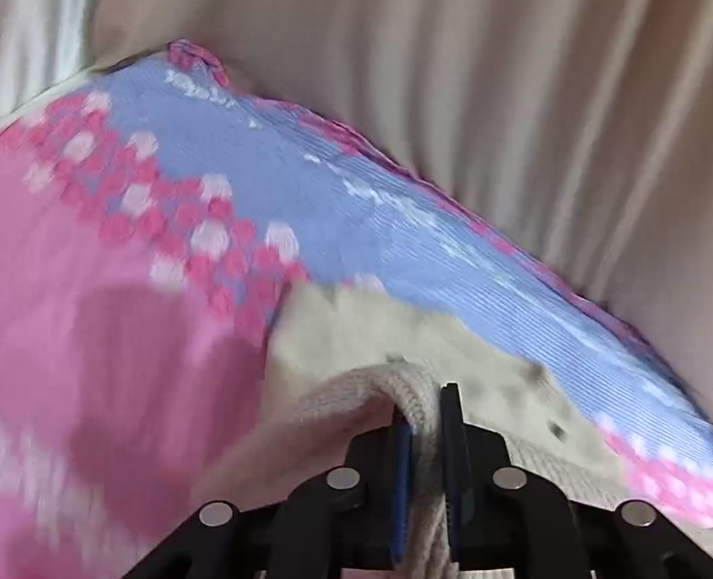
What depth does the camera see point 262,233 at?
0.415 m
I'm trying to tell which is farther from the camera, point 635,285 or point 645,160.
point 635,285
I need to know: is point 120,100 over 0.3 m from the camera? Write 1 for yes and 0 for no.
1
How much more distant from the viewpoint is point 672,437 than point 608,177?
0.146 m
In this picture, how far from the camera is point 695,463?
0.556 m
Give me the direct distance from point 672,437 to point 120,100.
0.995 m
